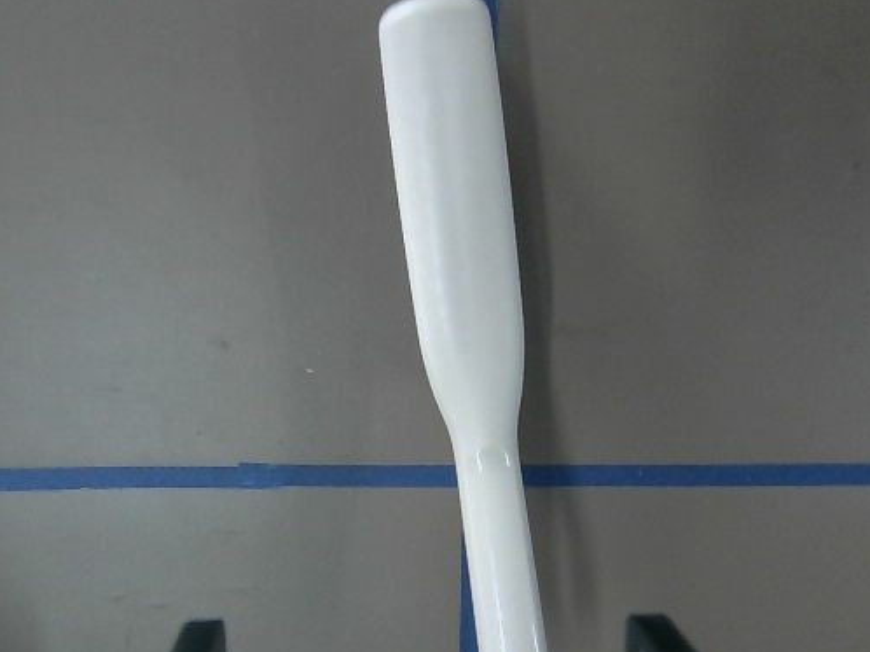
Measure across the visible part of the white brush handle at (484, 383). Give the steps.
Physical span: about 3.2 cm
Edge pixels: (433, 389), (522, 379)
Span in pixels = sqrt((522 - 433)^2 + (389 - 379)^2) = 90 px
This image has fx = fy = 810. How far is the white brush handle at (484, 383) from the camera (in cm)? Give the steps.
Depth = focal length * physical span / span in pixels = 810 * 3.2 / 90 = 28.8 cm
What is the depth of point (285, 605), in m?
0.360
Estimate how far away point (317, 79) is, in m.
0.324
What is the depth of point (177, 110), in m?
0.327
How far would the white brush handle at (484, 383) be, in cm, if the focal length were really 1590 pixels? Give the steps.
Depth = focal length * physical span / span in pixels = 1590 * 3.2 / 90 = 56.5 cm
